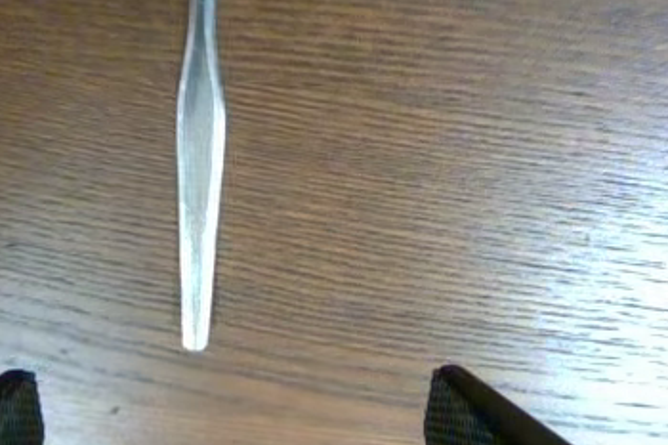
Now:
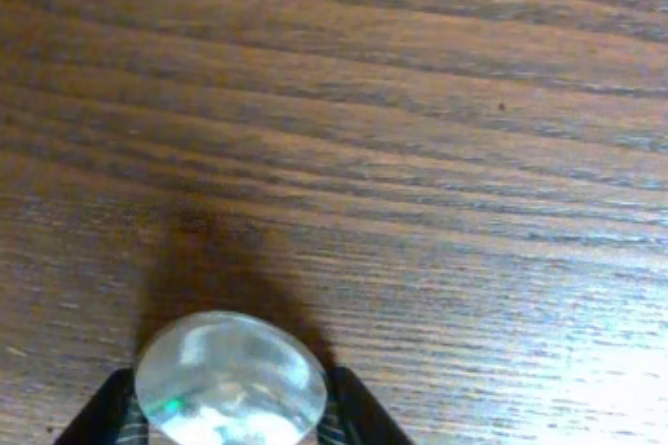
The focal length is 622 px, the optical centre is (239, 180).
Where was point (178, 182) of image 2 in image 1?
out of view
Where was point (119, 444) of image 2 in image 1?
on the gripper
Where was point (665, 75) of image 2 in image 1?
out of view
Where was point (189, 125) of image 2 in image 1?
out of view
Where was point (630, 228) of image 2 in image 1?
out of view
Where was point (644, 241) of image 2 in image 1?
out of view
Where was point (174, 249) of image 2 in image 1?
out of view
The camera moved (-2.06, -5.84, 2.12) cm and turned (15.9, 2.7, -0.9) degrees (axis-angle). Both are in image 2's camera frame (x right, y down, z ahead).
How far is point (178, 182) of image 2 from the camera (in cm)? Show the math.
In image 1: out of view, so can't triangulate
Estimated depth ≈ 9.0 cm
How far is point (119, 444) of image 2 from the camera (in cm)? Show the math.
In image 1: it moves with the camera, so can't triangulate
Estimated depth ≈ 7.3 cm
